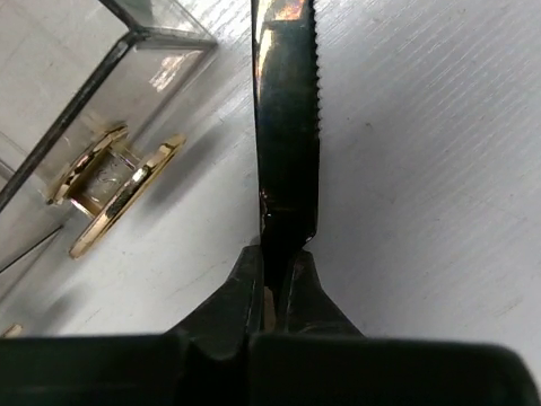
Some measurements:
From where the picture was taken, the brass fitting located at (114, 184) is about 106 millimetres away.
The estimated depth of the black serrated knife located at (287, 104) from the camera is 131 millimetres.
Looking through the camera, the spot at (429, 138) is about 134 millimetres away.
The range from the camera to the spot at (150, 99) is 118 millimetres.
Weighing the spot at (428, 297) against the spot at (315, 85) for camera distance, the nearer is the spot at (315, 85).
